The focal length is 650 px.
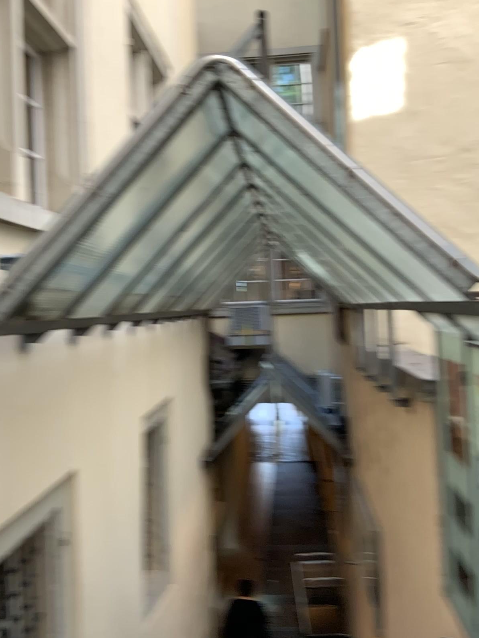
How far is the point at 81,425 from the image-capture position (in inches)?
139

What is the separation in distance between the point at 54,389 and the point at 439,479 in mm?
1858

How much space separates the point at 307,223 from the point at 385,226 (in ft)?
4.08

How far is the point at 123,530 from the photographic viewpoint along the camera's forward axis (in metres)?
3.97

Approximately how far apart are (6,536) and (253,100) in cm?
187

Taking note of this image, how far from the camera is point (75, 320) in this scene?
2.90 m

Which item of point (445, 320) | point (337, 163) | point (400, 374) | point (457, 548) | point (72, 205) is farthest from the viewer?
point (400, 374)

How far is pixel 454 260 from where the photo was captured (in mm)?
2010

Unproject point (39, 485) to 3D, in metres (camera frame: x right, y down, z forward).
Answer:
(-0.90, 0.75, 2.92)

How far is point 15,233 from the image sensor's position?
2628 millimetres

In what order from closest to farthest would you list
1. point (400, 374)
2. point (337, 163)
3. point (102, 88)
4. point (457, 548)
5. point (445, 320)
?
1. point (337, 163)
2. point (445, 320)
3. point (457, 548)
4. point (400, 374)
5. point (102, 88)

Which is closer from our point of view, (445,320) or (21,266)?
(21,266)

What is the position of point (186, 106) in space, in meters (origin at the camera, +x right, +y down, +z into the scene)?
(-0.17, -0.69, 2.08)

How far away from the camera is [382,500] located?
4.33 meters

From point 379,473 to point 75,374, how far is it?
2.21 meters

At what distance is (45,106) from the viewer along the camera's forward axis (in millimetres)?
3590

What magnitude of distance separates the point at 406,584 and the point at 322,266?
190 centimetres

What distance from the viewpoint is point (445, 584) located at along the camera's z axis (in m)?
2.92

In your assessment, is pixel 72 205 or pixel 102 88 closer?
pixel 72 205

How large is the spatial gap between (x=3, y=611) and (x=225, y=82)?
263 cm

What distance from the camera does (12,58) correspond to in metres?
2.96

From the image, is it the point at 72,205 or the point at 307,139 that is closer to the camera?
the point at 307,139

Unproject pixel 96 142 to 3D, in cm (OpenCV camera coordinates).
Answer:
(-88, -108, 393)
